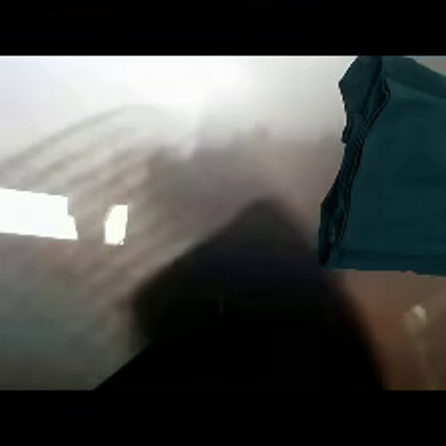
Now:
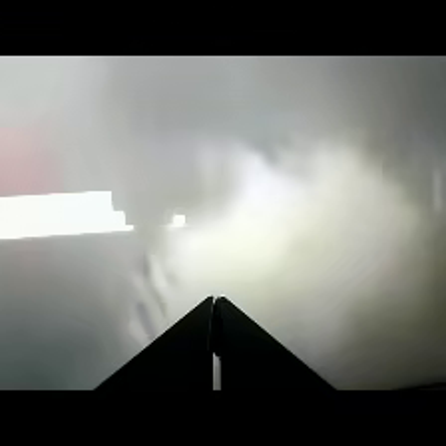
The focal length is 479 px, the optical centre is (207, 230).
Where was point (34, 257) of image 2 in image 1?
[53, 266]
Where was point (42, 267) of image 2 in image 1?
[58, 275]
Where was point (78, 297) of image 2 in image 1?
[81, 303]
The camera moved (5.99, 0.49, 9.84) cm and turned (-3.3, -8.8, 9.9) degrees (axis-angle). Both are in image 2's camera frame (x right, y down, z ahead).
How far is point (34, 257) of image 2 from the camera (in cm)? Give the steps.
Same point in image 1: (53, 266)
Lens distortion: small
With the camera's turn undone = (53, 266) rotated by (3.3, 8.8, -9.9) degrees = (137, 256)
Shift in x = 137 - 34 = 103 px
Pixels from centre = 137 - 207 = -70 px
Depth = (focal length * move right - pixels from centre * move ahead) / shift = (479 * 5.99 - (-70) * 9.84) / 103 = (2869.21 - (-688.8)) / 103 = 3558.01 / 103 = 34.5 cm
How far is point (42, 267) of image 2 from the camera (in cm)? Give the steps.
Same point in image 1: (58, 275)
Lens distortion: small
With the camera's turn undone = (58, 275) rotated by (3.3, 8.8, -9.9) degrees = (143, 264)
Shift in x = 143 - 42 = 101 px
Pixels from centre = 143 - 207 = -64 px
Depth = (focal length * move right - pixels from centre * move ahead) / shift = (479 * 5.99 - (-64) * 9.84) / 101 = (2869.21 - (-629.76)) / 101 = 3498.97 / 101 = 34.6 cm
